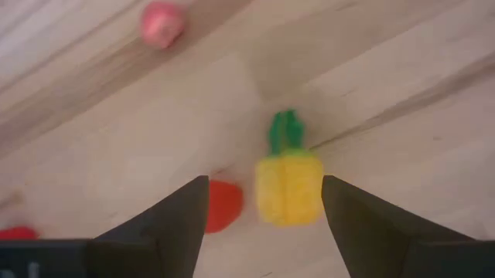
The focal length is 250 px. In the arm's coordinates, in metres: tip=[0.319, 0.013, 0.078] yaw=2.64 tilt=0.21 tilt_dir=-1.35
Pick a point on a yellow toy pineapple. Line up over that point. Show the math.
Yellow toy pineapple: at (289, 170)
Going straight down, the gripper lands at: (273, 148)
Error right in the picture ≈ 0.011 m
Error up in the picture ≈ -0.011 m
Picture right, in the arm's axes = (cos(yaw), sin(yaw)) = (cos(2.64), sin(2.64)) = (-0.877, 0.481)
Picture up, in the arm's axes = (-sin(yaw), cos(yaw)) = (-0.481, -0.877)
Move = error right × picture right + error up × picture up = 0.011 × (-0.877, 0.481) + (-0.011) × (-0.481, -0.877) = (-0.004, 0.015) m
Target = tip + move = (0.319, 0.013) + (-0.004, 0.015) = (0.315, 0.028) m
Distance to move = √((-0.004)² + 0.015²) = 0.016 m
Lined up before moving (within 0.02 m)? 0.016 < 0.02, so yes
